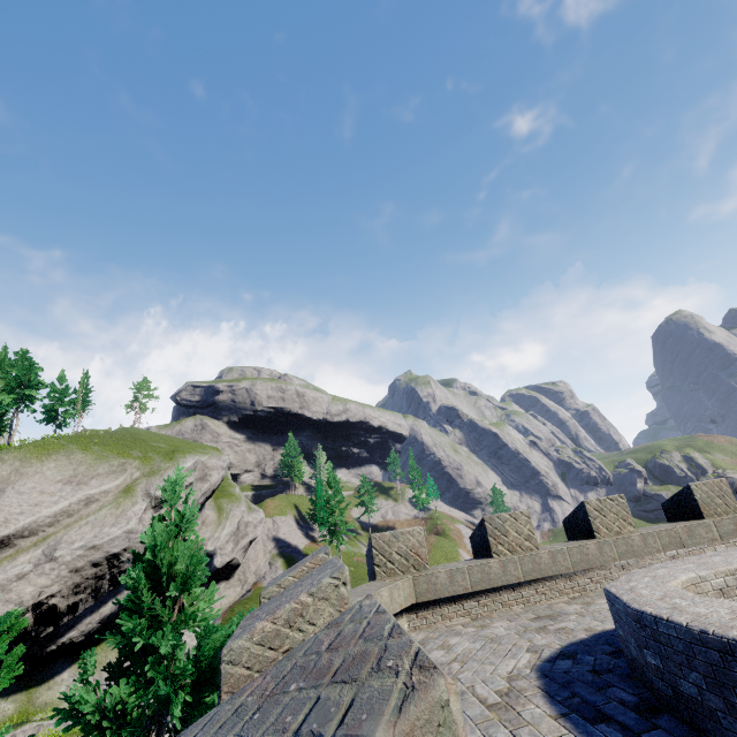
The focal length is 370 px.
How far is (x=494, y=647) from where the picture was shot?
656 centimetres

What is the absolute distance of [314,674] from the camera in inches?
60.7

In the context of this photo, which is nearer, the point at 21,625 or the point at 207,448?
the point at 21,625

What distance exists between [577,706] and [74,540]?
3724 centimetres

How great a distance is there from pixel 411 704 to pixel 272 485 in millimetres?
83512

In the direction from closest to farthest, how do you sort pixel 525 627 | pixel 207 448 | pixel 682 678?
pixel 682 678 < pixel 525 627 < pixel 207 448

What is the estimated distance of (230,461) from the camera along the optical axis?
77125mm

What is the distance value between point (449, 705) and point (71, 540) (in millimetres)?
39117

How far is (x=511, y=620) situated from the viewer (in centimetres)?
784

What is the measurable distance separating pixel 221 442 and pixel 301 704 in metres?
82.1

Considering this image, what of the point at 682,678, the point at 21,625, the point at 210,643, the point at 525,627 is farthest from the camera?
the point at 21,625

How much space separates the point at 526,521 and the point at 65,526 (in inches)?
1449

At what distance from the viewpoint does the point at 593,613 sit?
7.56 meters

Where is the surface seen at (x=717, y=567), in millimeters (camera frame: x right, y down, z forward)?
(5287, 3005, 5574)

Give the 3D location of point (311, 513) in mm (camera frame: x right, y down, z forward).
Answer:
(-11041, 27992, 71375)

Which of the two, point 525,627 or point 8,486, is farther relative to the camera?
point 8,486

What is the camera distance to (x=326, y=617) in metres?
3.53

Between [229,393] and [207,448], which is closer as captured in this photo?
[207,448]

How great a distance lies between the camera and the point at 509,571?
8820 mm

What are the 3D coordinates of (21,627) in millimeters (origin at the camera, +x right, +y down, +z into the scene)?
(-8494, 6325, 9016)

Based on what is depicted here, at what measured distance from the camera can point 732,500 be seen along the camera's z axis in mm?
10727

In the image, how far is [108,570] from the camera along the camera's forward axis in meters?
30.2

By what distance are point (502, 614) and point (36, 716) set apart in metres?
32.0
